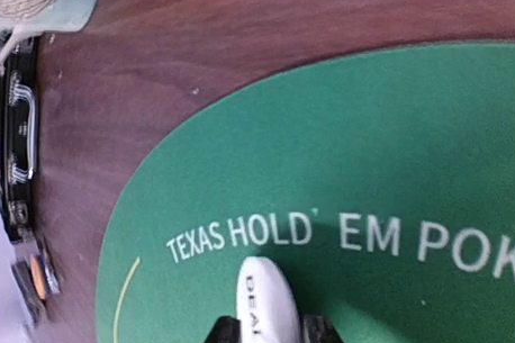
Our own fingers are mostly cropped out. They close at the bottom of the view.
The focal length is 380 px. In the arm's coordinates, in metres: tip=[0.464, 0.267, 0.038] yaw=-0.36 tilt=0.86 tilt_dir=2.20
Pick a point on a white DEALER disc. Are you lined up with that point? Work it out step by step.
White DEALER disc: at (267, 313)
Spot straight below the gripper: (294, 321)
Gap right in the picture ≈ -0.008 m
Gap up in the picture ≈ 0.001 m
Picture right, in the arm's axes = (cos(yaw), sin(yaw)) = (cos(-0.36), sin(-0.36)) = (0.936, -0.352)
Picture up, in the arm's axes = (-sin(yaw), cos(yaw)) = (0.352, 0.936)
Move = gap right × picture right + gap up × picture up = -0.008 × (0.936, -0.352) + 0.001 × (0.352, 0.936) = (-0.007, 0.004) m
Goal = tip + move = (0.464, 0.267) + (-0.007, 0.004) = (0.457, 0.271) m
Length of the move = √((-0.007)² + 0.004²) = 0.008 m
Lined up (within 0.02 m)? 0.008 < 0.02, so yes
